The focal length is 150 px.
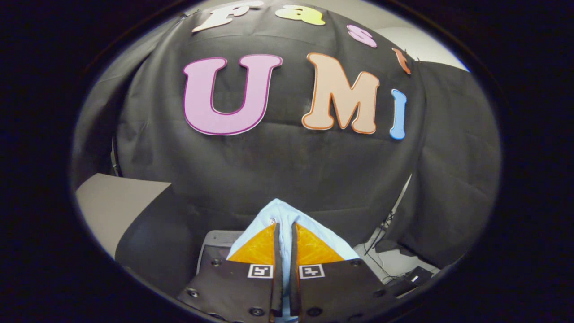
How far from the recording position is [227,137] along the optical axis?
394 millimetres

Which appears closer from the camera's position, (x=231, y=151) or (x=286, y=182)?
(x=231, y=151)

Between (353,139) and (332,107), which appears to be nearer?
(332,107)

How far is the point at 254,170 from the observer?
45.1cm

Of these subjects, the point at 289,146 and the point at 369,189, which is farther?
the point at 369,189

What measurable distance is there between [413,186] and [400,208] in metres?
0.223

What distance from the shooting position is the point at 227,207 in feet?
1.559

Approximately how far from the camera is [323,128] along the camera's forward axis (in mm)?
442

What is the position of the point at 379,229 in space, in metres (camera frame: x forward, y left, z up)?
(1.015, -0.793, -0.634)

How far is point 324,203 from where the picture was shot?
564mm

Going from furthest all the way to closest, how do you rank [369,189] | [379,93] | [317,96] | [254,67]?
1. [369,189]
2. [379,93]
3. [317,96]
4. [254,67]

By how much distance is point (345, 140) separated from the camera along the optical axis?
1.578 ft

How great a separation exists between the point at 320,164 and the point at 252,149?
23.1cm

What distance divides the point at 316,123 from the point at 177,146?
1.489 ft

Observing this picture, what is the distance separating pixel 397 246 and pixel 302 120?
1555mm

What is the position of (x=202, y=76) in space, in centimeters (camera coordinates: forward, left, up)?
(29.6, 26.2, 31.1)

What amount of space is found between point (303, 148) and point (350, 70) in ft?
1.270

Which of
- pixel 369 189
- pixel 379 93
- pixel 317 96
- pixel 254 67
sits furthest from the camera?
pixel 369 189

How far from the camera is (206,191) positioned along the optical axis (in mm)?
438

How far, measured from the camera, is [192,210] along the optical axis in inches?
17.69

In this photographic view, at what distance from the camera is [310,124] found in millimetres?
430

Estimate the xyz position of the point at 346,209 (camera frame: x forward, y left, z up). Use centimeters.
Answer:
(61.1, -26.0, -22.1)

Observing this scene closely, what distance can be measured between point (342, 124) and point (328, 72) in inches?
8.28
